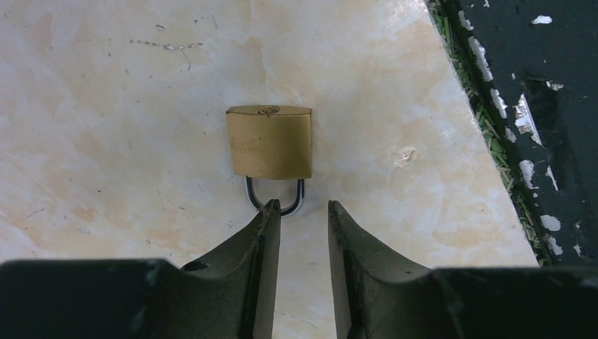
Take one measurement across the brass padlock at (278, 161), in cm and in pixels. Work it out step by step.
True size ≈ 3.7 cm
Opposite edges: (232, 161), (311, 161)
Size in pixels = 311 − 232 = 79 px
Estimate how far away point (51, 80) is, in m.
0.14
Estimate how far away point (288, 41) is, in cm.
12.2
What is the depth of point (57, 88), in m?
0.14
